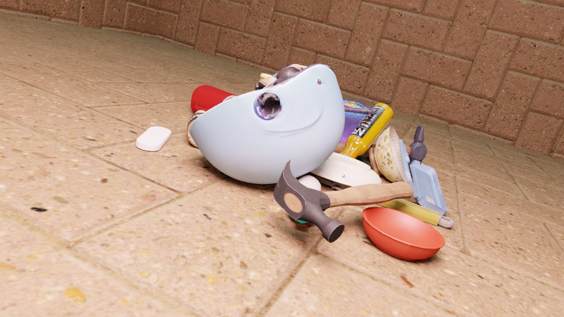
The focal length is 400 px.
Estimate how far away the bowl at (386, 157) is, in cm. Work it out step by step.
Opposite edges: (387, 128), (398, 181)
Physical size across the line of sight ≈ 12.8 cm
Size in pixels = √((398 − 387)² + (181 − 128)²) = 54 px
Distance = focal length × physical size / size in pixels = 400 × 12.8 / 54 = 94.8 cm
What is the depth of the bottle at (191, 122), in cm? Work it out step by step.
Opposite edges: (199, 110), (192, 146)
Physical size across the line of sight ≈ 7.9 cm
Size in pixels = √((199 − 192)² + (146 − 110)²) = 37 px
Distance = focal length × physical size / size in pixels = 400 × 7.9 / 37 = 85.4 cm
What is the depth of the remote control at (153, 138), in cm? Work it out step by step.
Opposite edges: (136, 139), (168, 139)
Physical size across the line of sight ≈ 6.2 cm
Size in pixels = 168 − 136 = 32 px
Distance = focal length × physical size / size in pixels = 400 × 6.2 / 32 = 77.5 cm
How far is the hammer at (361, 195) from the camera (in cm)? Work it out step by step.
Opposite edges: (281, 172), (412, 196)
Physical size across the line of sight ≈ 19.9 cm
Size in pixels = √((412 − 281)² + (196 − 172)²) = 133 px
Distance = focal length × physical size / size in pixels = 400 × 19.9 / 133 = 59.8 cm
